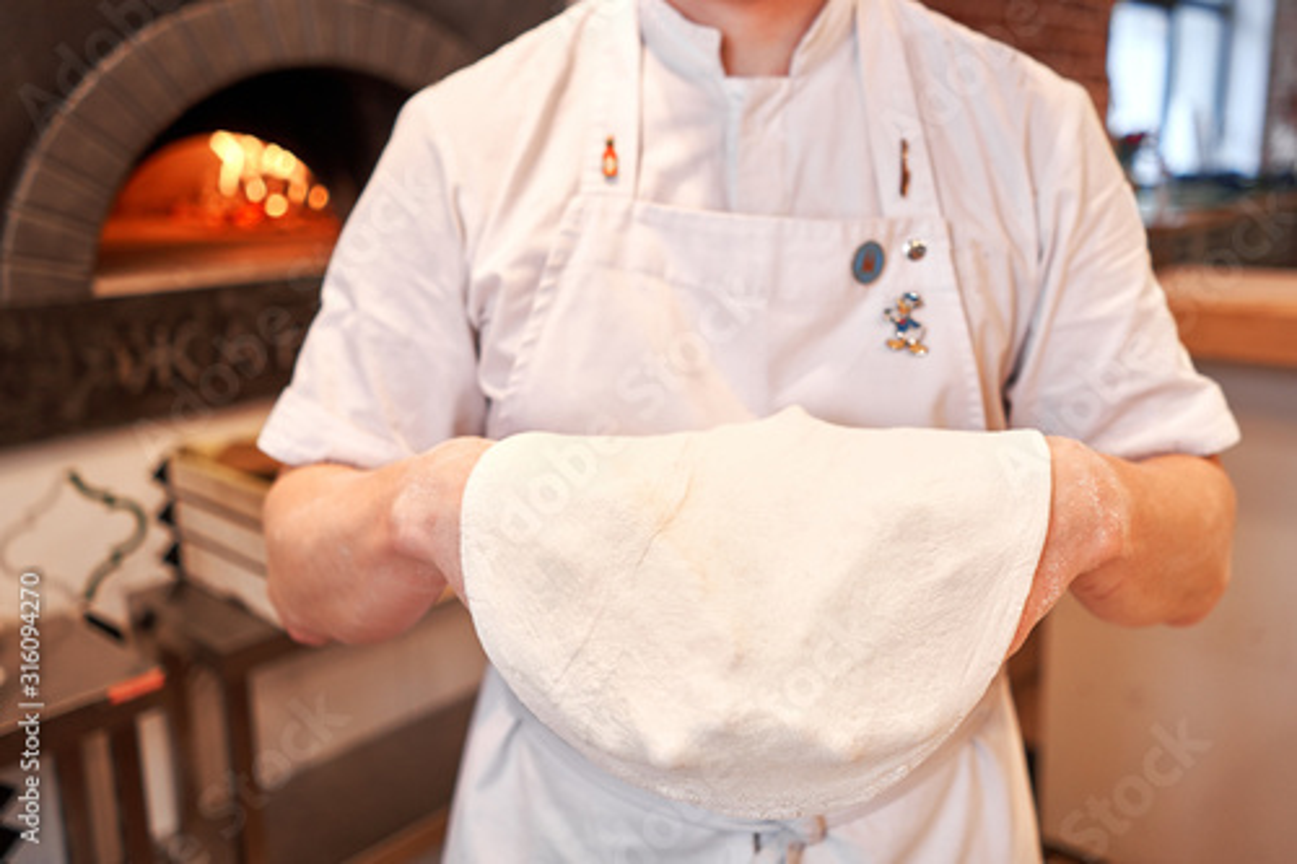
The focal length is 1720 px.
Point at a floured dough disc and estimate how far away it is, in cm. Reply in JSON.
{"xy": [753, 598], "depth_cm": 95.0}
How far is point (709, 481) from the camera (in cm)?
97.4
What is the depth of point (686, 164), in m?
1.150
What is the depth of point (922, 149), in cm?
114.3
